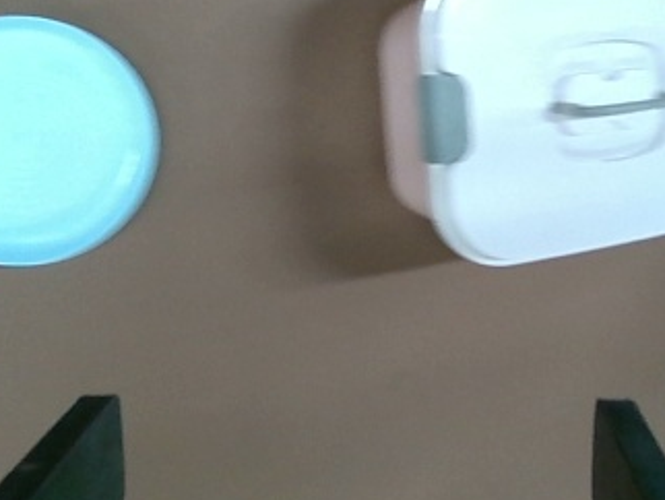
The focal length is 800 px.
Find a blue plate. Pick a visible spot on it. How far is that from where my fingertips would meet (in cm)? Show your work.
Where the fingertips would meet: at (357, 444), depth ≈ 16.4 cm
Blue plate: at (17, 137), depth ≈ 60.1 cm
Ahead = object depth − fingertip depth = 60.1 − 16.4 = 43.7 cm
Right of the fingertips ≈ -28.4 cm
Down from the fingertips ≈ -6.5 cm
Straight-line distance = √(ahead² + right² + down²) = √(43.7² + (-28.4)² + (-6.5)²) = 52.5 cm
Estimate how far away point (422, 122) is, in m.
0.58
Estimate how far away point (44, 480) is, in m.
0.12
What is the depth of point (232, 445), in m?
0.69
